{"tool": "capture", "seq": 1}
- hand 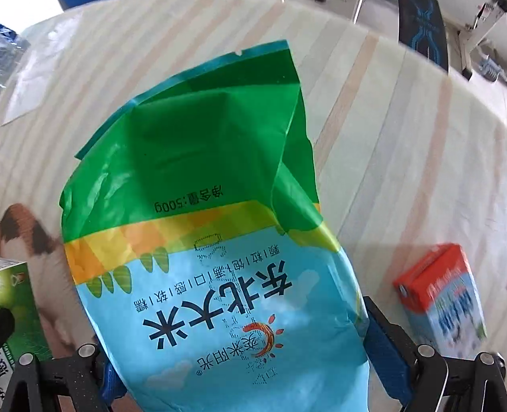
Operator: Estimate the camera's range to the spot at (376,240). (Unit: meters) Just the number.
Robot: 0.208
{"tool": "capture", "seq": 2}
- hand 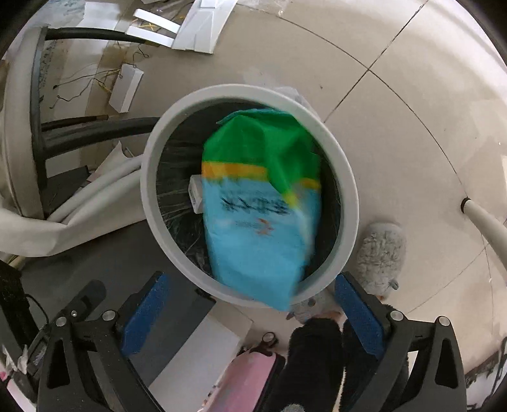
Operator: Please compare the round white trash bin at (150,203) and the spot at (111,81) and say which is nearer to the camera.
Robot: round white trash bin at (150,203)
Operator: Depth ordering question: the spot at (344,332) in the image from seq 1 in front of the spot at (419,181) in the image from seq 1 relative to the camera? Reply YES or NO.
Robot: YES
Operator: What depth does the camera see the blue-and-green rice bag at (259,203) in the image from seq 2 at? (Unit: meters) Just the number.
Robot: 0.170
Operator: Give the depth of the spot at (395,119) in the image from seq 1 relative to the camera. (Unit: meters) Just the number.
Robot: 0.226
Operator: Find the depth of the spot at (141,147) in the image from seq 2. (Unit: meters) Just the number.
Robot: 0.517
